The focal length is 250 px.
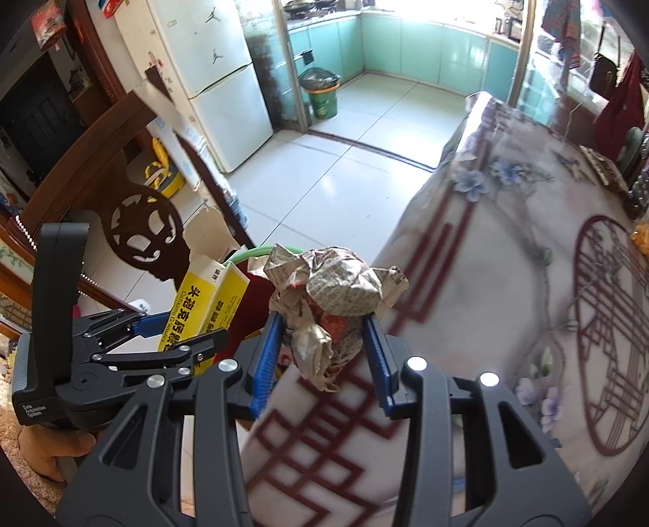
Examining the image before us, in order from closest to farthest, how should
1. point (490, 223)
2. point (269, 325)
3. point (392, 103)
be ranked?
1. point (269, 325)
2. point (490, 223)
3. point (392, 103)

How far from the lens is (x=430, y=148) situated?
4.631ft

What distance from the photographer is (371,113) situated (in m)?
1.702

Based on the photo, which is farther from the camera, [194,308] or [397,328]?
[397,328]

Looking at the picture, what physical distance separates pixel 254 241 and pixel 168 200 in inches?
30.97

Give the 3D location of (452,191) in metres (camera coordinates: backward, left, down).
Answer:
(-0.287, -0.169, -0.082)

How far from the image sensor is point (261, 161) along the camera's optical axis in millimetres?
1547

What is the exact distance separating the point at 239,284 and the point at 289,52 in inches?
60.55

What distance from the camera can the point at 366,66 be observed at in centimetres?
215.0

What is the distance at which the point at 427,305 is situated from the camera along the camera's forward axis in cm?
22.3

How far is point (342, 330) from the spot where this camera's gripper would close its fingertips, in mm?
22

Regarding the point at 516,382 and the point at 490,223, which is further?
the point at 490,223

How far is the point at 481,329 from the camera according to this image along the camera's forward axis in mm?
201

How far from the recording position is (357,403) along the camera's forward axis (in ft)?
0.617

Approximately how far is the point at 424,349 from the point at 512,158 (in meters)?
0.355

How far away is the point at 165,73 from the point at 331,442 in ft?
5.282

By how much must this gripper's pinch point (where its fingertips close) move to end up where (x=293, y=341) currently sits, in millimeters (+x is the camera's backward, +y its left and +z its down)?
(27, 14, 1)

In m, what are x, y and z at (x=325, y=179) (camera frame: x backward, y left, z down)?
(-1.370, -0.016, -0.424)

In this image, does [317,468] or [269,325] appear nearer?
[269,325]

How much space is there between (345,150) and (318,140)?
0.234 metres

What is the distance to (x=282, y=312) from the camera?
113 millimetres

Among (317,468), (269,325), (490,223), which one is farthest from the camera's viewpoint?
(490,223)

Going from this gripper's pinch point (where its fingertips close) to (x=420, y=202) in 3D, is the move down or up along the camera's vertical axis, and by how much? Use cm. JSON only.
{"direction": "up", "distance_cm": 10.3}

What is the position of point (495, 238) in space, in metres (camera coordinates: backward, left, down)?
(-0.246, -0.206, -0.018)

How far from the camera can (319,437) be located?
6.88 inches

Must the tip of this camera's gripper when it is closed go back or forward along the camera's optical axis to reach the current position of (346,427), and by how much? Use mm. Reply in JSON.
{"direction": "forward", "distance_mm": 48}

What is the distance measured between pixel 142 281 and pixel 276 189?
3.258 feet
